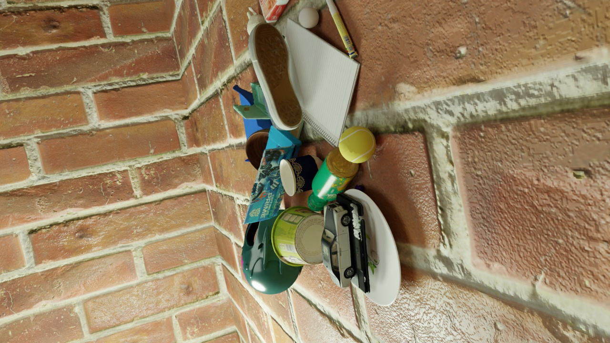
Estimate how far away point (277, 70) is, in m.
0.899
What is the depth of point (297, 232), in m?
0.984
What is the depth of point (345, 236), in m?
0.819
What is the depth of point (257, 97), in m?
1.097
